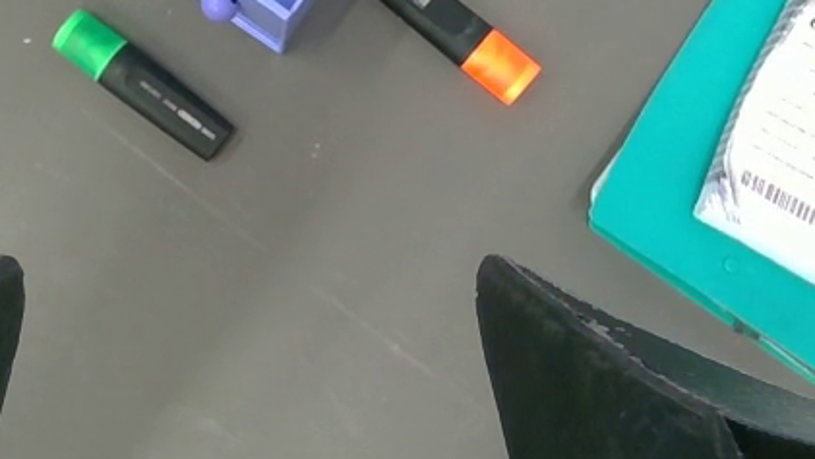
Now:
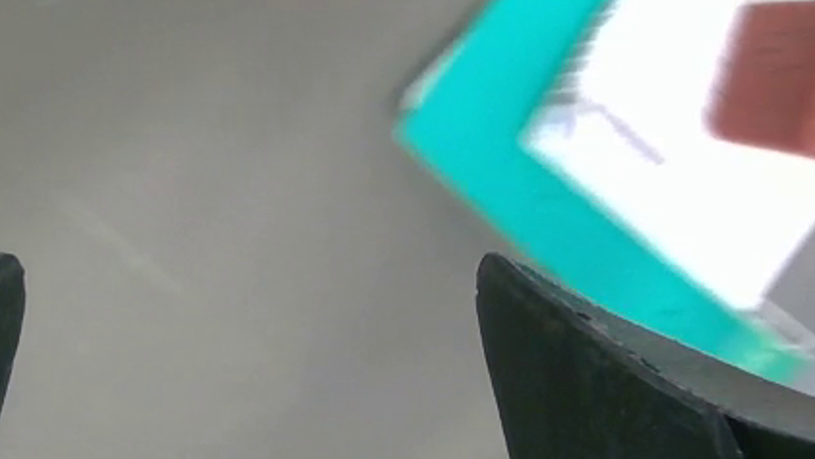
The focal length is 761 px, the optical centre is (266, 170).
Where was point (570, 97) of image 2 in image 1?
[728, 174]
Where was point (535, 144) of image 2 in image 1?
[709, 215]
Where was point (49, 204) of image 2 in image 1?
[324, 307]
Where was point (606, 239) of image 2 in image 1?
[794, 292]
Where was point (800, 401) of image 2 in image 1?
on the gripper
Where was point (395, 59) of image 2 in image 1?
[574, 168]
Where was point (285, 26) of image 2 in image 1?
[485, 154]
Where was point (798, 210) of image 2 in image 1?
out of view
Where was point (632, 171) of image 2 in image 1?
[798, 229]
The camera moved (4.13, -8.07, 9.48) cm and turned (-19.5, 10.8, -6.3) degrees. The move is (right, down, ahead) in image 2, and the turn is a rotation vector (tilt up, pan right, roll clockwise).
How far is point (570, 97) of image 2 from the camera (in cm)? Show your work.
In image 1: (728, 174)
Lens distortion: small
Without the rotation = (728, 174) rotated by (19.5, -10.8, 6.3) degrees = (576, -41)
Shift in y = -41 - 97 = -138 px
Pixels from centre = -41 - 170 = -211 px
Depth = (focal length · move down - pixels from centre · move ahead) / shift = (761 · (-8.07) - (-211) · 9.48) / (-138) = (-6141.27 - (-2000.28)) / (-138) = -4140.99 / (-138) = 30.0 cm
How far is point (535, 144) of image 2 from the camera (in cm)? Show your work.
In image 1: (709, 215)
Lens distortion: small
Without the rotation = (709, 215) rotated by (19.5, -10.8, 6.3) degrees = (549, -4)
Shift in y = -4 - 144 = -148 px
Pixels from centre = -4 - 170 = -174 px
Depth = (focal length · move down - pixels from centre · move ahead) / shift = (761 · (-8.07) - (-174) · 9.48) / (-148) = (-6141.27 - (-1649.52)) / (-148) = -4491.75 / (-148) = 30.3 cm
